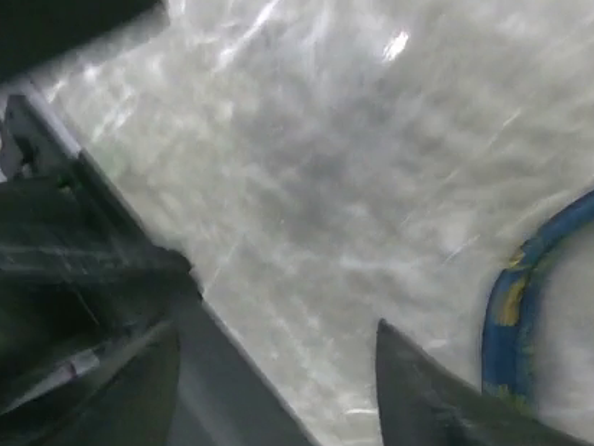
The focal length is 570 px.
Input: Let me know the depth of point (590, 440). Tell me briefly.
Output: Point (590, 440) sits 7.8 in from the camera.
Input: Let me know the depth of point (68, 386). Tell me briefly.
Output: Point (68, 386) sits 3.9 in from the camera.
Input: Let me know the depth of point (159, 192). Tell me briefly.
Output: Point (159, 192) sits 13.2 in from the camera.
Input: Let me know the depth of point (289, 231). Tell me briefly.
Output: Point (289, 231) sits 10.8 in from the camera.
